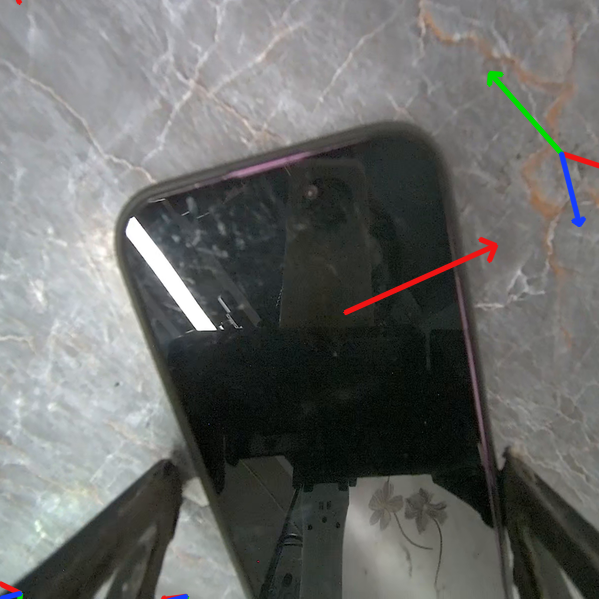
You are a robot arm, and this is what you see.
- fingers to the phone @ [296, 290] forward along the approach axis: 1.5 cm
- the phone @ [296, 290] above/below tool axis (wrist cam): up by 4.8 cm
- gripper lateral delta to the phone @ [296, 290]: left by 0.9 cm
